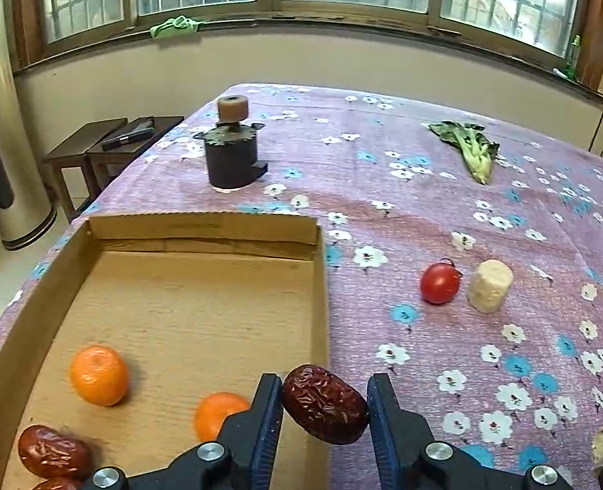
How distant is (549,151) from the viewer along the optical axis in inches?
21.69

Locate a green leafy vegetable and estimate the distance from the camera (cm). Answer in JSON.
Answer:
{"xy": [469, 148], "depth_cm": 45.7}

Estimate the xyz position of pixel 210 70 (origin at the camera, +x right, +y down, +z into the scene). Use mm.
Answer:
(-370, -709, 1280)

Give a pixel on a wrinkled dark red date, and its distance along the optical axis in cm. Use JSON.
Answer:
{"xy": [326, 403], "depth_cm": 10.2}

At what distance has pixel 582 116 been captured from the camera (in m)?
1.066

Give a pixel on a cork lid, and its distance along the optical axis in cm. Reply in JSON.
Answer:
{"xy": [233, 110], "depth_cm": 34.5}

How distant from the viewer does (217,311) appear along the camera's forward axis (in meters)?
0.243

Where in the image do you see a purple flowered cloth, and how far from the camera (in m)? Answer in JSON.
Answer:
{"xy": [572, 238], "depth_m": 0.338}

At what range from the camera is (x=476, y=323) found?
0.241 meters

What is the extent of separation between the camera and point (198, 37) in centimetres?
119.7

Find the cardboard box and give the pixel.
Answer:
(320, 317)

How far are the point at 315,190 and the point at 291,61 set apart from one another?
3.542 feet

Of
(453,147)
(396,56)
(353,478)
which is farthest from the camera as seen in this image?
(396,56)

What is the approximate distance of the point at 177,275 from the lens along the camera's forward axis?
267 millimetres

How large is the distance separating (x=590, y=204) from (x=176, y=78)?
1459mm

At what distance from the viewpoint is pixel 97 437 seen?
0.161 meters

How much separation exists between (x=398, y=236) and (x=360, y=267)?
5.9cm

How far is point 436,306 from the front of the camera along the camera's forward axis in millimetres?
253

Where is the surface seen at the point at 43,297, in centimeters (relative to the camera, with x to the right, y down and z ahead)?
(-19.3, 3.1, 21.2)

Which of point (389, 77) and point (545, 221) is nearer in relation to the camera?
point (545, 221)

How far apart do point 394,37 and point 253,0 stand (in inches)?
22.95
